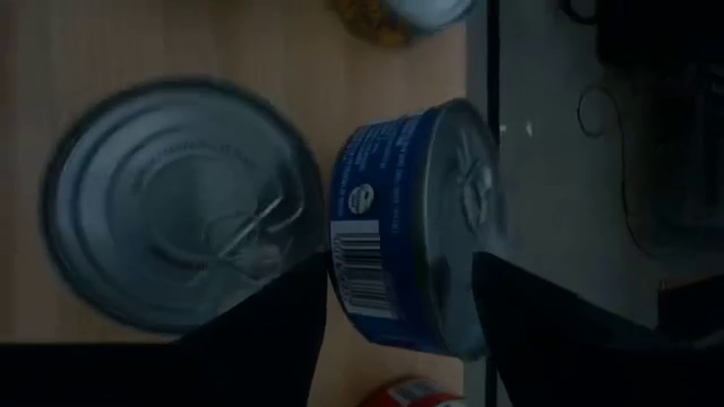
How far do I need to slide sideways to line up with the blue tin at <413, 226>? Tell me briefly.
It comes to 0.1 in to the right.

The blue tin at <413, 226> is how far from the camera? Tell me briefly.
The camera is 3.7 in from the blue tin at <413, 226>.

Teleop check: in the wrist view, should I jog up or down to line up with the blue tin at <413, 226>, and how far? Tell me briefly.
0.7 in up in the wrist view.

